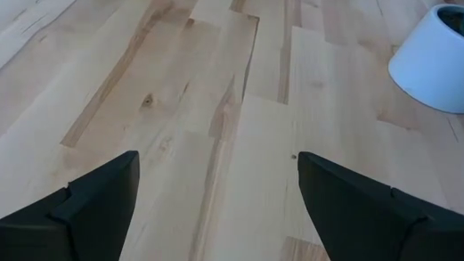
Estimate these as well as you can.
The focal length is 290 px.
(1) Lateral shift needed to align the end effector with the white pot at (x=439, y=66)?
Solution: Right: 0.238 m.
(2) Determine the axial distance between the fingertips and the white pot at (x=439, y=66).
Solution: 0.191 m.
